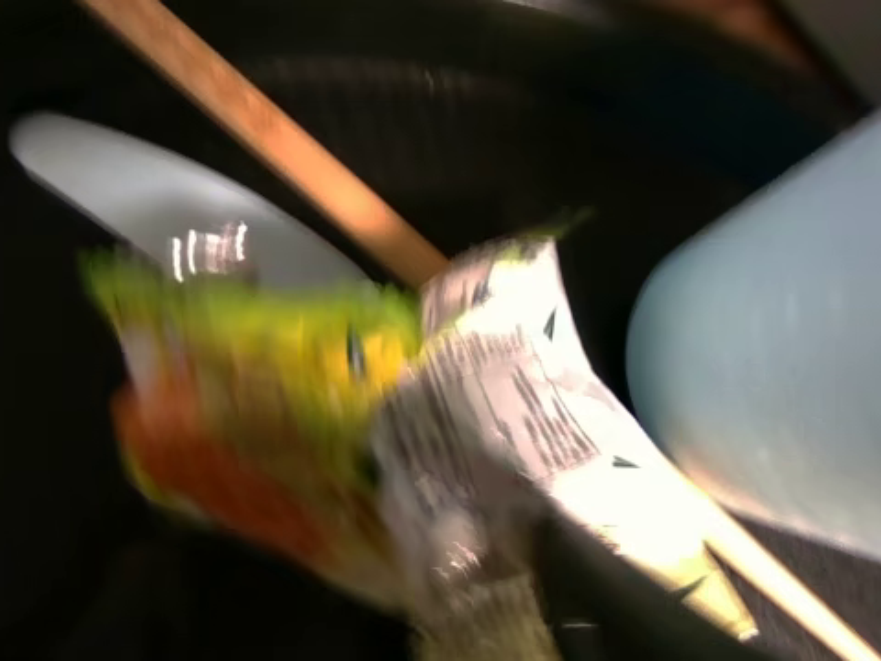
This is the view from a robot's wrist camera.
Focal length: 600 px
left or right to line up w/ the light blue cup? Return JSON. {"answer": "right"}
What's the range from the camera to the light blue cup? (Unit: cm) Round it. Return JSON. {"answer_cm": 8}
